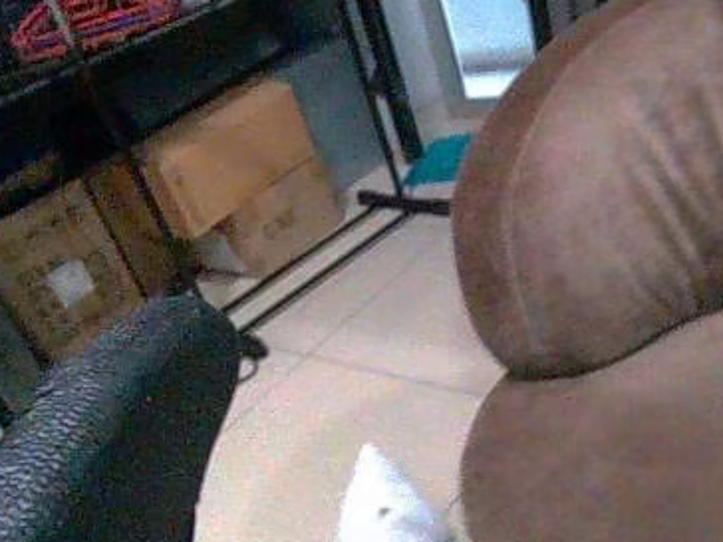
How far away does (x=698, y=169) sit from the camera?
79.9 cm

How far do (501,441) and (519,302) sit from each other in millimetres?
138

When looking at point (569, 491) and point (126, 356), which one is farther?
point (569, 491)

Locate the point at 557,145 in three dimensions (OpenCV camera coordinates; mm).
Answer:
(193, -123, 790)

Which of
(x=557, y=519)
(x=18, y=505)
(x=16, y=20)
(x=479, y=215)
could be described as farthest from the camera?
(x=16, y=20)

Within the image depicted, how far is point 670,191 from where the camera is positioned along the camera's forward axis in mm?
802

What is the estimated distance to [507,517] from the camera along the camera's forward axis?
0.704 meters

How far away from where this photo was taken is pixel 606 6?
0.870 metres

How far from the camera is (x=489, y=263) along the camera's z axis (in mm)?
797

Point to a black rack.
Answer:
(80, 108)

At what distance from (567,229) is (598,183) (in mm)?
57

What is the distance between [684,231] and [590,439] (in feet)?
0.805

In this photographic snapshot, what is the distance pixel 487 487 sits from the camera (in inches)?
29.53

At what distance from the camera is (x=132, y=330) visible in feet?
0.317

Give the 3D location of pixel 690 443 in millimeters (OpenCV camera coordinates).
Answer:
(279, 147, 669)

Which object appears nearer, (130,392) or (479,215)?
(130,392)

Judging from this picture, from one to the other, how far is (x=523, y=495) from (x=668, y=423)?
5.64 inches

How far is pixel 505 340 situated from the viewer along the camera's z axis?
2.712 ft
